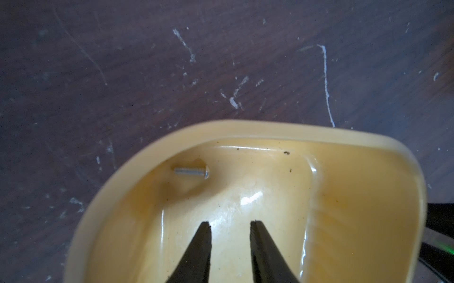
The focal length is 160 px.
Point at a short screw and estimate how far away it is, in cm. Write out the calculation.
Pixel: (180, 170)
Edges: (176, 174), (209, 172)
Size in the image = √((209 − 176)² + (174 − 172)²) = 33 px
Real size ≈ 2.2 cm
Distance = focal length × real size / size in the image = 160 × 2.2 / 33 = 10.7 cm
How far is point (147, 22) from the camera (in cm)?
9.7
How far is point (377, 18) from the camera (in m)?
0.144
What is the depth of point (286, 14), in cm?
12.0
